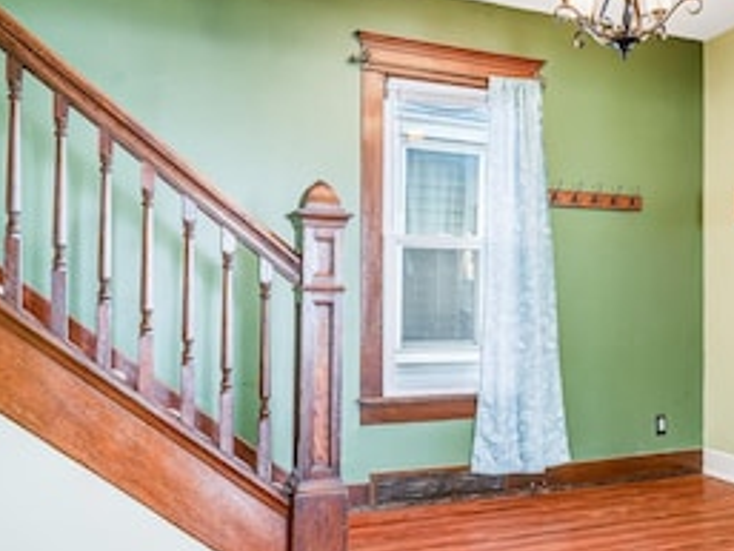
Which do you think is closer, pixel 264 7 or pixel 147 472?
pixel 147 472

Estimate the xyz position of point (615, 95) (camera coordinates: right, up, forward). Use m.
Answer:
(1.44, 1.03, 4.52)

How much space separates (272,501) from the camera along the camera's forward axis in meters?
2.77

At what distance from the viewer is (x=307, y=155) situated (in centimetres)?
400

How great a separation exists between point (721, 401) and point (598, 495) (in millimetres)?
1007

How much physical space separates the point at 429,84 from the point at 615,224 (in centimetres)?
133

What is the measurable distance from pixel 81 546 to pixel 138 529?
6.6 inches

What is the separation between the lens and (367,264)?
407 centimetres

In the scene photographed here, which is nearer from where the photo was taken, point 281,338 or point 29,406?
point 29,406

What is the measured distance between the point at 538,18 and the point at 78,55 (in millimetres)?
2348

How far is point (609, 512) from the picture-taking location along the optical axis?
3.82 m

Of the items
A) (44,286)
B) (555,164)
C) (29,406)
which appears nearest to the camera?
(29,406)

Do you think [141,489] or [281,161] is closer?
[141,489]

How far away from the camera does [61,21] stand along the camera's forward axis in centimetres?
365

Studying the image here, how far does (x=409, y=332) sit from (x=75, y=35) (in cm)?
206

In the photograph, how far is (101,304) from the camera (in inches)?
102

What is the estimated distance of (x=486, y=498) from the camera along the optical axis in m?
4.16

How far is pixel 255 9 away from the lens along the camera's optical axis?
3923 mm

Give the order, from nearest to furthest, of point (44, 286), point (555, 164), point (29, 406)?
point (29, 406)
point (44, 286)
point (555, 164)

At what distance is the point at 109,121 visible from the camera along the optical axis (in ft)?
8.68

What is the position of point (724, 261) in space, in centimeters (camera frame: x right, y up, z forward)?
(211, 8, 453)

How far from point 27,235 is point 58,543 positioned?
4.84 ft

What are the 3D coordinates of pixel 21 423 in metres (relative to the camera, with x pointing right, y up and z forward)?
(-1.00, -0.44, 2.47)
